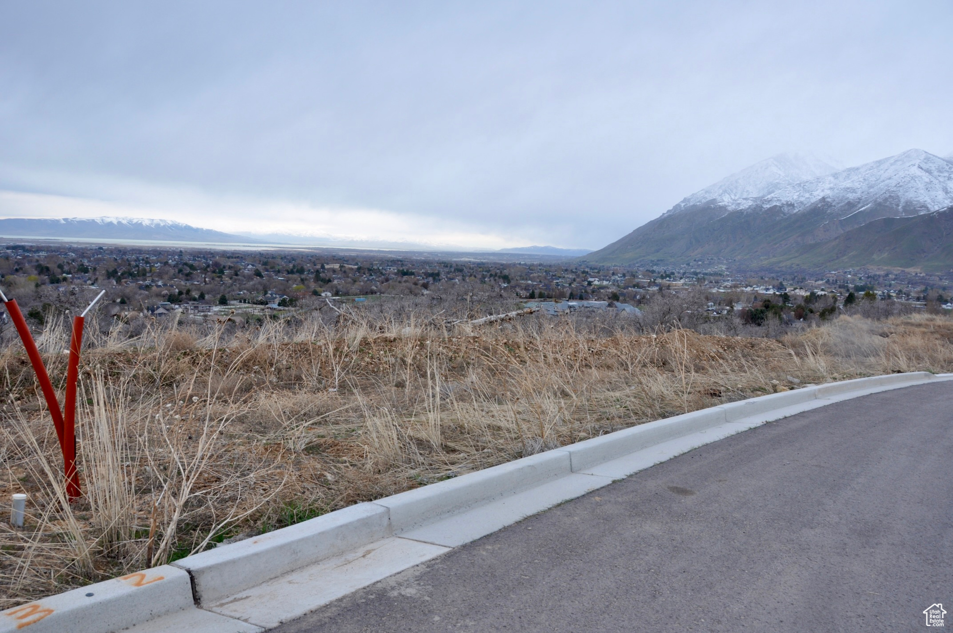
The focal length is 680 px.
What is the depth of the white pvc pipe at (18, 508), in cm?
382.6
